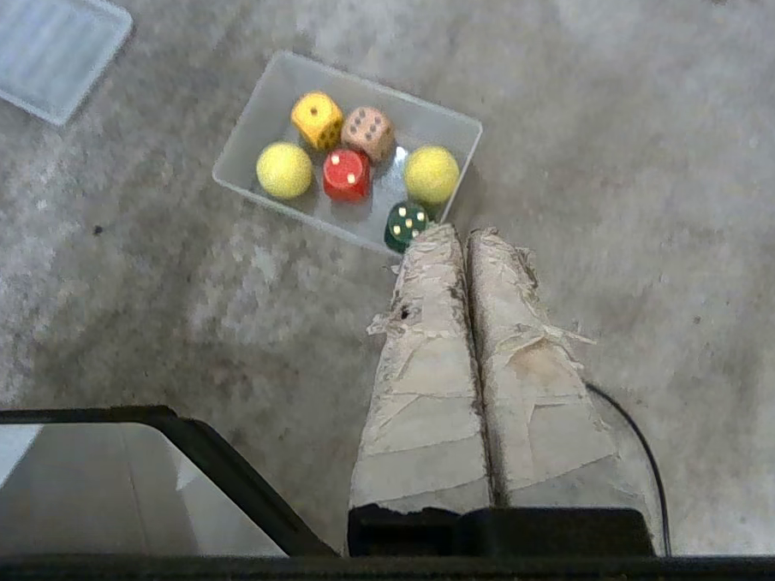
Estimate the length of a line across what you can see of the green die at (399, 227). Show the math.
Physical size ≈ 5.8 cm
Edge pixels: (385, 243), (421, 206)
Apparent size = √((421 − 385)² + (243 − 206)²) = 52 px
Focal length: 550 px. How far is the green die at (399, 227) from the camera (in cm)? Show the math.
Depth = focal length × physical size ÷ apparent size = 550 × 5.8 ÷ 52 = 61.3 cm
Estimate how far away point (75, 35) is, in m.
0.751
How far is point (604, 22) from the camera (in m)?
0.713
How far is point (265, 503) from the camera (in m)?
0.425
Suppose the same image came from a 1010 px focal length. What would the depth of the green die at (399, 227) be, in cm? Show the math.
Depth = focal length × physical size ÷ apparent size = 1010 × 5.8 ÷ 52 = 112.7 cm
